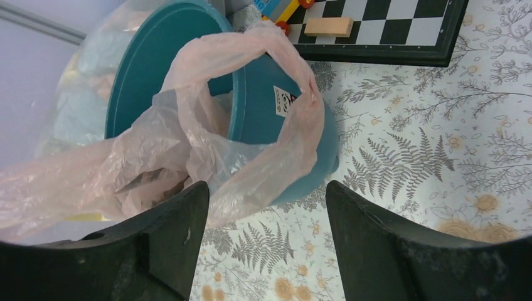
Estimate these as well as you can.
Is the brown block near [322, 26] positioned right of where the gripper is?
A) Yes B) No
-> A
If the bag near [113, 177] were picked up and set down at the brown block near [322, 26], which way would it have moved across the image: left or right?
A) right B) left
-> A
To be at the brown block near [322, 26], must the bag near [113, 177] go farther from the camera or closer to it?
A) farther B) closer
-> A
Image-space vertical direction needed to move the bag near [113, 177] onto the brown block near [322, 26]: up or down?
A) up B) down
-> A
